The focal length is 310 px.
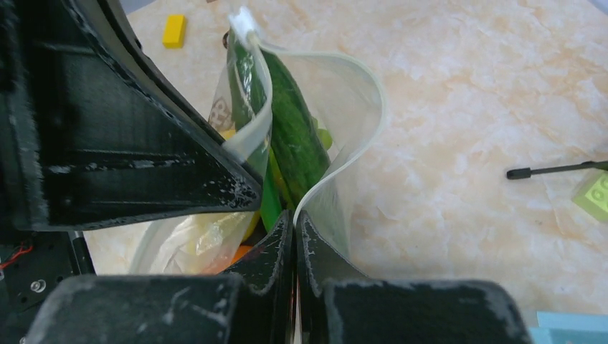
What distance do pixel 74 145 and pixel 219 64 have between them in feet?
1.150

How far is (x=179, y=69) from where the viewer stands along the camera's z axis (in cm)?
42.8

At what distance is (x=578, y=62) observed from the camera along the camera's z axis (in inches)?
14.97

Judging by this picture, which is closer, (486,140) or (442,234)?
(442,234)

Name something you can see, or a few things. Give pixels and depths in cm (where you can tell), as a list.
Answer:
- zipper (381,107)
- green cucumber (294,136): 16.3 cm

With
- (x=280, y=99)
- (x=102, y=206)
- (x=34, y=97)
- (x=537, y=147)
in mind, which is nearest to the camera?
(x=34, y=97)

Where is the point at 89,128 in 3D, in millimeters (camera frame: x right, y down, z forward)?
(-74, -16, 106)

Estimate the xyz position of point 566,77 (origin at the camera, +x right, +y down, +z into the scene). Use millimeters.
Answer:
(321, -119, 375)

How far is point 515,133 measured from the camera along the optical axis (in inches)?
14.02

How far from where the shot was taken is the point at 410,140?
364 mm

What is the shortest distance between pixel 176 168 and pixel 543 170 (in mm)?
358

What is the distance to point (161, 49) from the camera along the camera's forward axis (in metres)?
0.442

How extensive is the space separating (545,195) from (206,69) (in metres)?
0.437

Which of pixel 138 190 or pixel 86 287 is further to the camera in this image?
pixel 138 190

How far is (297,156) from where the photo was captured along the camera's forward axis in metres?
0.166

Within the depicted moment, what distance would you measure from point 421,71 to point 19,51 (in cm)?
39.7

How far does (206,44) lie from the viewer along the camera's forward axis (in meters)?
0.438

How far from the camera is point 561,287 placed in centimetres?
30.0
